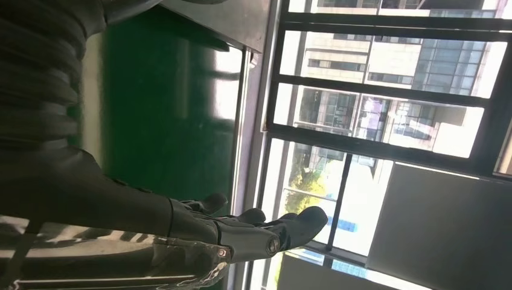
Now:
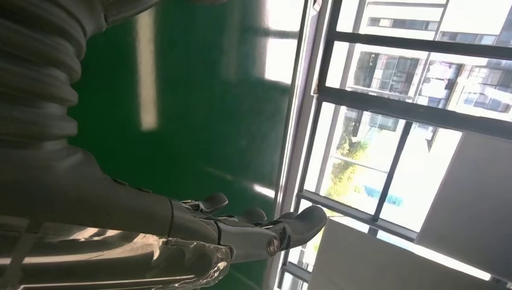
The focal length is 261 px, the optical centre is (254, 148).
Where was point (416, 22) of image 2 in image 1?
[349, 63]
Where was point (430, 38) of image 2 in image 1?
[360, 80]
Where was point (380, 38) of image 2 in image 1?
[319, 80]
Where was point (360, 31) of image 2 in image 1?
[301, 74]
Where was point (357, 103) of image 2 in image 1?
[304, 138]
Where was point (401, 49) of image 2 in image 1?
[338, 88]
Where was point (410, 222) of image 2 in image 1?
[363, 246]
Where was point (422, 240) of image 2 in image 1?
[372, 263]
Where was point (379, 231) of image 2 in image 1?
[333, 260]
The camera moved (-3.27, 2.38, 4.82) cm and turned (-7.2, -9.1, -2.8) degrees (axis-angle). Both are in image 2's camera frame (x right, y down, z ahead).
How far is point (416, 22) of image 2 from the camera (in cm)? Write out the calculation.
In image 1: (349, 63)
Lens distortion: small
With the camera's turn undone = (349, 63) rotated by (7.2, 9.1, 2.8) degrees = (412, 23)
Disparity in x = 412 - 416 = -4 px, too small to triangulate
Depth: about 227.0 cm
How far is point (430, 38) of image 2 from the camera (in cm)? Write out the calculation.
In image 1: (360, 80)
Lens distortion: small
With the camera's turn undone = (360, 80) rotated by (7.2, 9.1, 2.8) degrees = (423, 43)
Disparity in x = 423 - 430 = -7 px, too small to triangulate
Depth: about 223.4 cm
